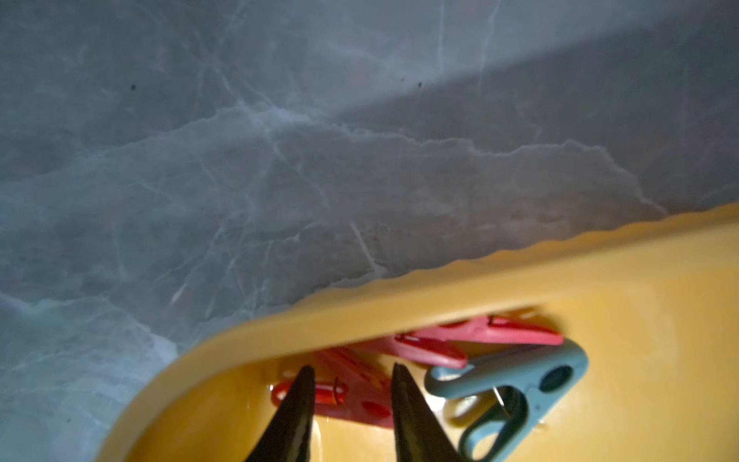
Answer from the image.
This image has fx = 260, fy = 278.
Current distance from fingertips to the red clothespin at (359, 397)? around 0.006 meters
